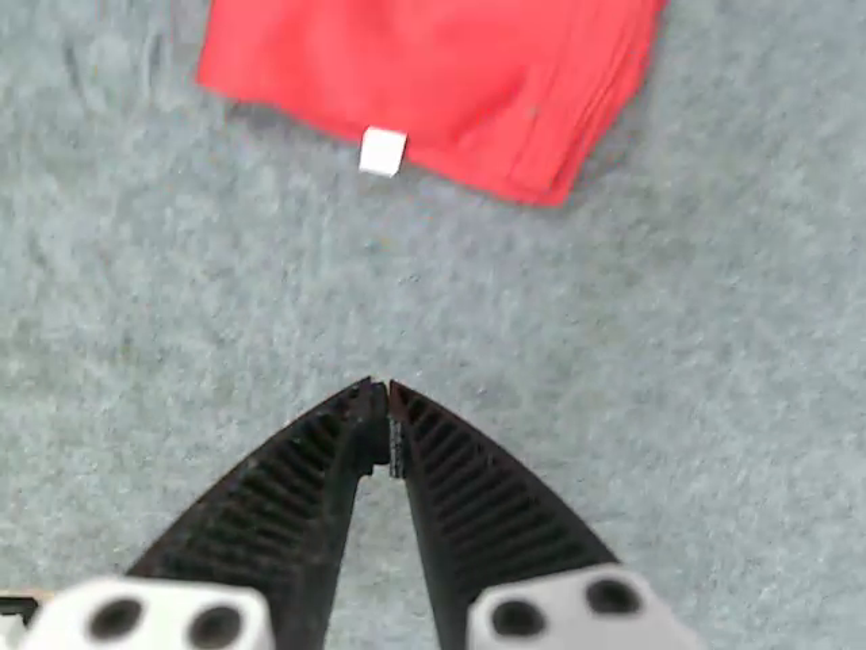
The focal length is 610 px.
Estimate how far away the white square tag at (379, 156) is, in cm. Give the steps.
True size ≈ 1.7 cm
Edges: (376, 174), (386, 130)
Size in pixels = √((386 − 376)² + (174 − 130)²) = 45 px
Distance = focal length × true size ÷ size in pixels = 610 × 1.7 ÷ 45 = 23.0 cm
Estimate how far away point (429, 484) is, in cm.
10.4
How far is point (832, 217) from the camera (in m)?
0.30
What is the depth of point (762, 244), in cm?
29.8
